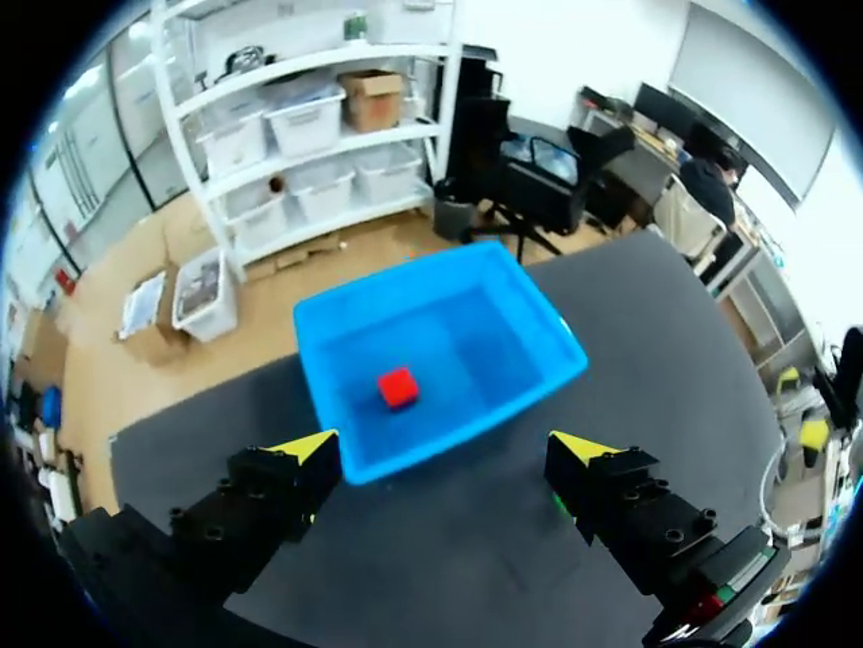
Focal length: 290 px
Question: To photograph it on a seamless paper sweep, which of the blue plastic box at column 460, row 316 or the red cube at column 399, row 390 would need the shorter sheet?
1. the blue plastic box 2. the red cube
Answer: 2.

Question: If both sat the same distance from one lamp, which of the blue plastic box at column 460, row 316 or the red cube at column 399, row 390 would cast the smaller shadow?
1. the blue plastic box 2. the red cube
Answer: 2.

